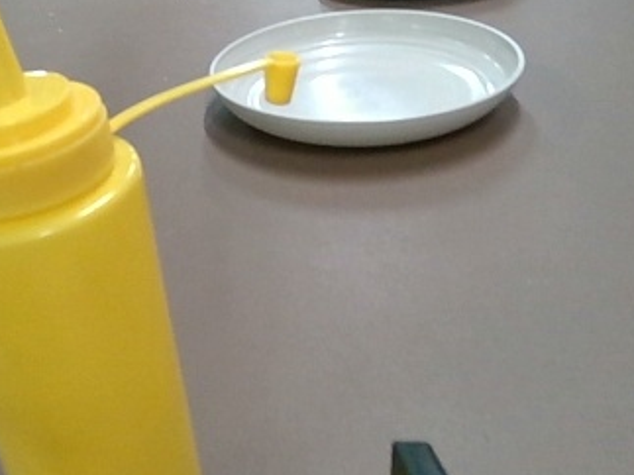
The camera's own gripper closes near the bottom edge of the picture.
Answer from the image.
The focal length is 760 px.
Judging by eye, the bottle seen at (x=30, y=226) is 13.4 cm from the camera.
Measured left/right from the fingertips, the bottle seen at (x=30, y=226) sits 2.4 cm to the left.
